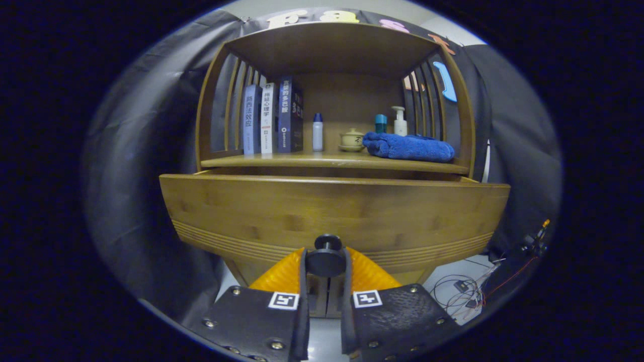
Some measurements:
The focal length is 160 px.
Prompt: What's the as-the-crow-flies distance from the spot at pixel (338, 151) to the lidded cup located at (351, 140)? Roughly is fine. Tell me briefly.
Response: About 5 centimetres, straight-line.

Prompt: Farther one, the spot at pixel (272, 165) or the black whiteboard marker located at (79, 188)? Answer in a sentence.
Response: I don't see the black whiteboard marker anywhere in the frame.

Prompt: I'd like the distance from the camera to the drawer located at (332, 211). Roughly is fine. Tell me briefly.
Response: 14 centimetres.

